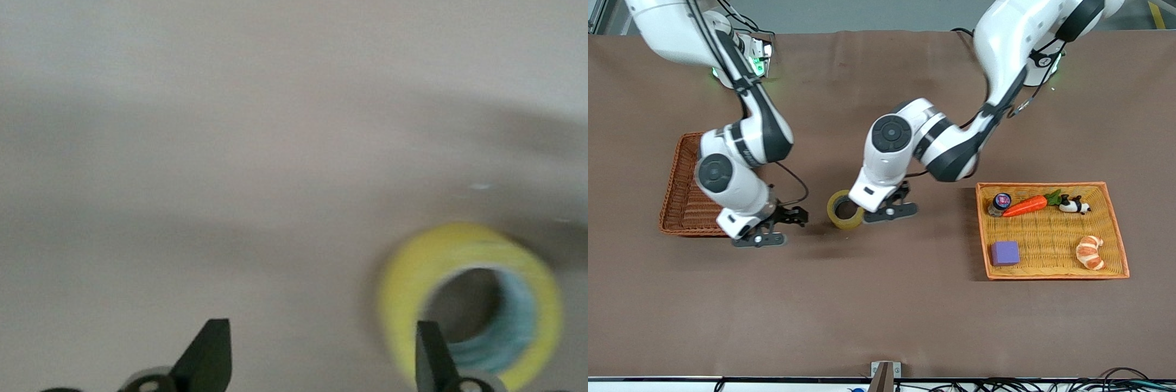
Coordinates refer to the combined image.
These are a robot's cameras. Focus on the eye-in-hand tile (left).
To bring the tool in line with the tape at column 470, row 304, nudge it right.
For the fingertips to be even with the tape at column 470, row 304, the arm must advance 159 mm.
